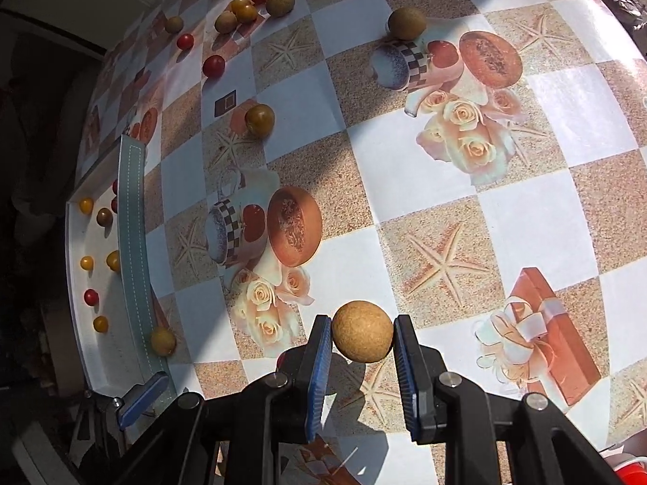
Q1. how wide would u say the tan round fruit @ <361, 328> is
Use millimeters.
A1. 24 millimeters

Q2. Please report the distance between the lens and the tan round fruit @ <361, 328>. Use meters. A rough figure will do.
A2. 0.11 meters

